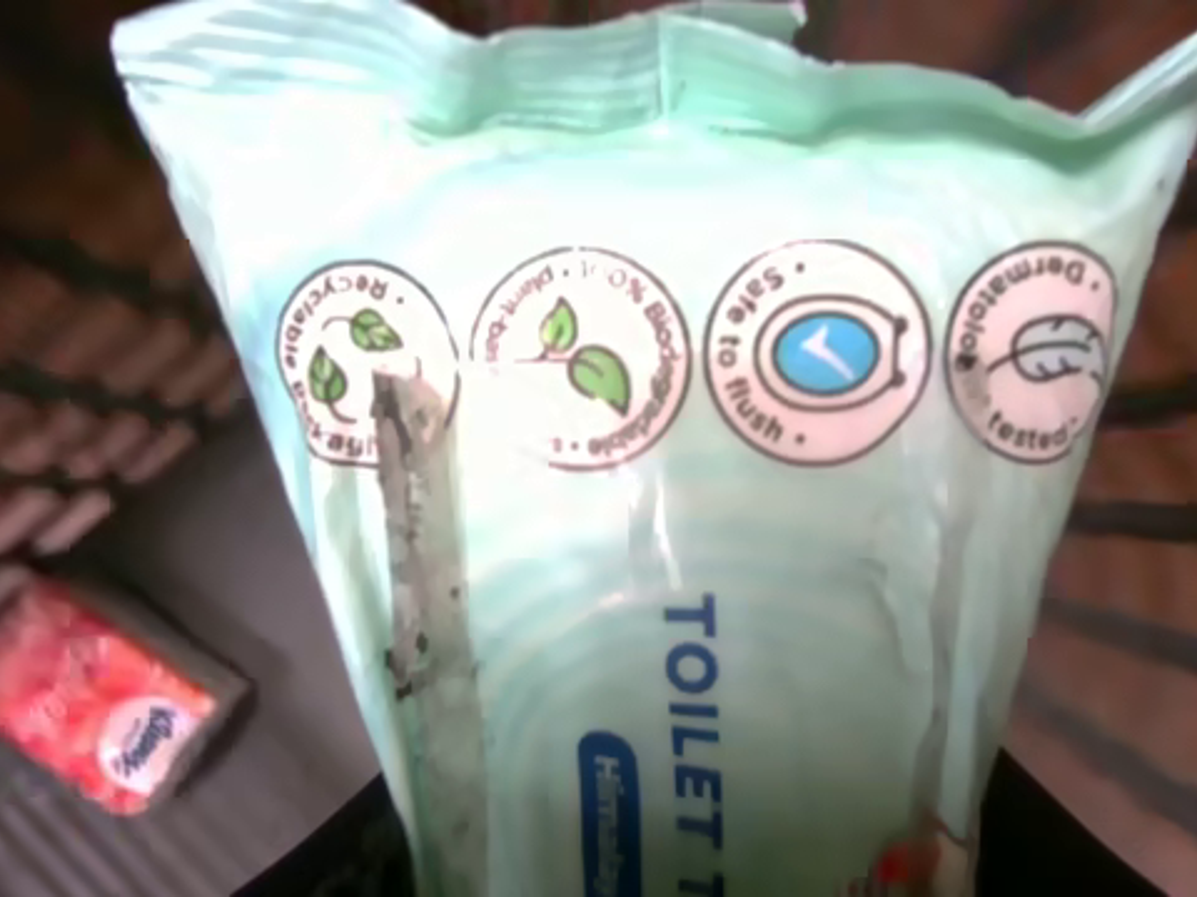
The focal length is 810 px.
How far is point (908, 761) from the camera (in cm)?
7.0
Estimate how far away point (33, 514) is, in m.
0.24
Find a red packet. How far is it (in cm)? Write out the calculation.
Pixel: (93, 711)
Endpoints: (1, 620), (195, 761)
Span in pixels = sqrt((195 - 1)^2 + (761 - 620)^2) = 240 px
Real span ≈ 7.5 cm
Distance = focal length * real span / span in pixels = 810 * 7.5 / 240 = 25.3 cm
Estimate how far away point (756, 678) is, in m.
0.07
